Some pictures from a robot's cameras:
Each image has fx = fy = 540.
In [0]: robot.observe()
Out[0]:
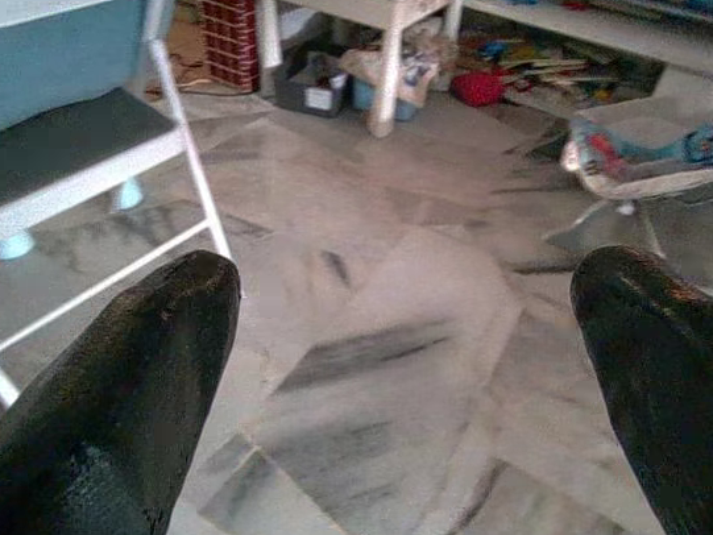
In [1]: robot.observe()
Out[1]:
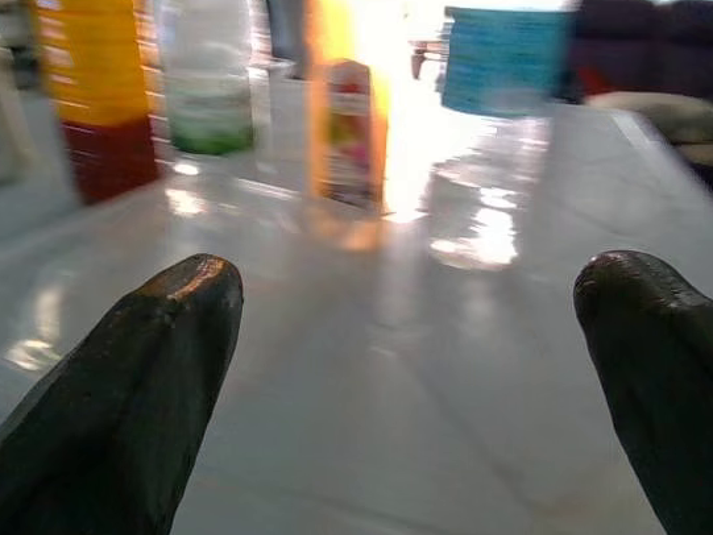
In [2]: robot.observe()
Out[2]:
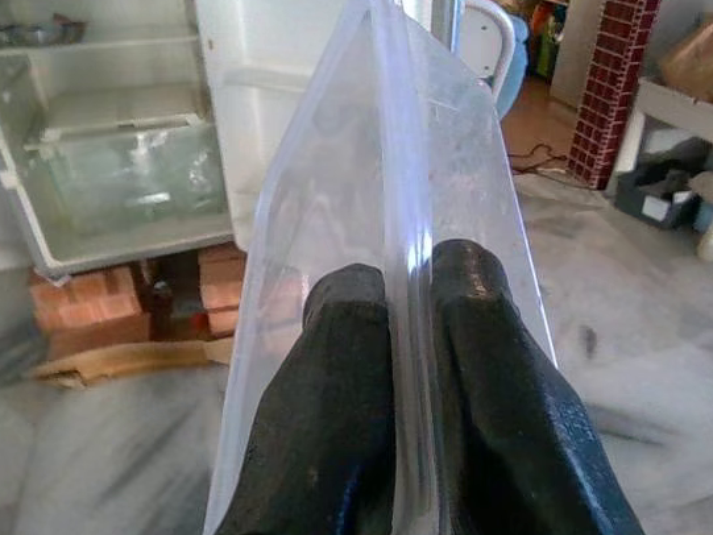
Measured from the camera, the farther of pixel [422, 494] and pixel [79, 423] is pixel [79, 423].
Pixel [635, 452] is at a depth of 98.9 centimeters.
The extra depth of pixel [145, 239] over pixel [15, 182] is 18.4 centimeters.
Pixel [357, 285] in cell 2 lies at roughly 8.0 centimeters from the camera.
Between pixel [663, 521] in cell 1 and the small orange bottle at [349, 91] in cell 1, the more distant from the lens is the small orange bottle at [349, 91] in cell 1.
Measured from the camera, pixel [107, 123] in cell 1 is 35.7 centimeters away.
